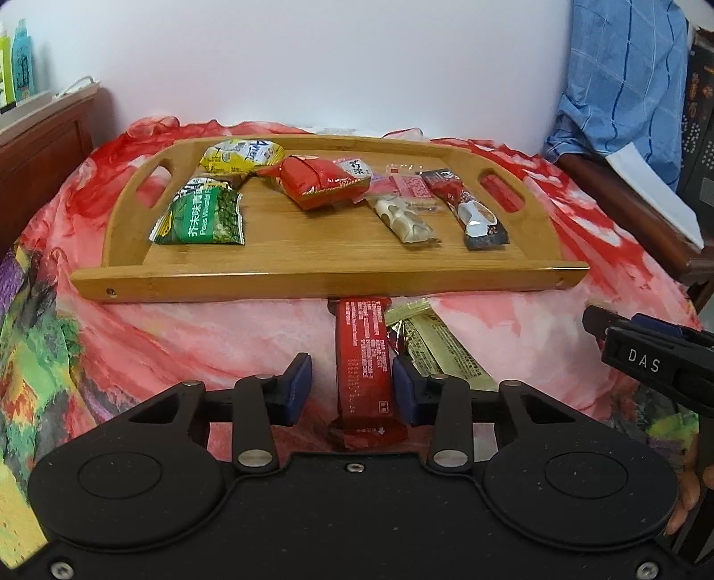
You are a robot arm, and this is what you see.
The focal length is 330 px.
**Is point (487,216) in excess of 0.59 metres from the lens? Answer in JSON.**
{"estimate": false}

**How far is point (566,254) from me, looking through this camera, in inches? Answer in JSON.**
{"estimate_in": 11.1}

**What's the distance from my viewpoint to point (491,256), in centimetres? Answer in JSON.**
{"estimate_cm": 24.8}

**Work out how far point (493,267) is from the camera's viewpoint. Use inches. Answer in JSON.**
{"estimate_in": 8.2}

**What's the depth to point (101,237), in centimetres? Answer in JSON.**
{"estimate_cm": 22.7}

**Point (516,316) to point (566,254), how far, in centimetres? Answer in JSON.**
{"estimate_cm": 12.9}

